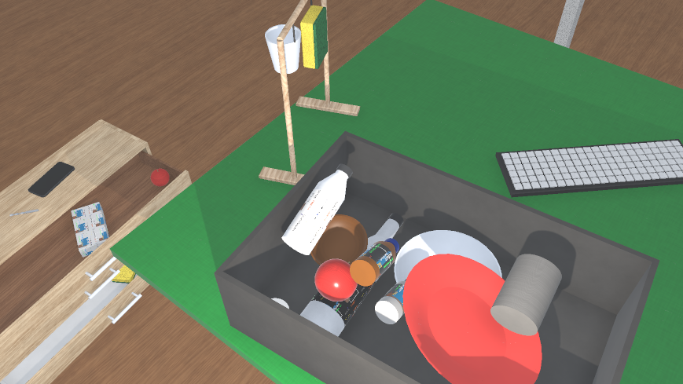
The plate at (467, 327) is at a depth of 37.4 inches.
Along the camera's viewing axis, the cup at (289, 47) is 44.1 inches out.
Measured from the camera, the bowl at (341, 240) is 42.7 inches away.
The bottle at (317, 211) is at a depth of 40.5 inches.
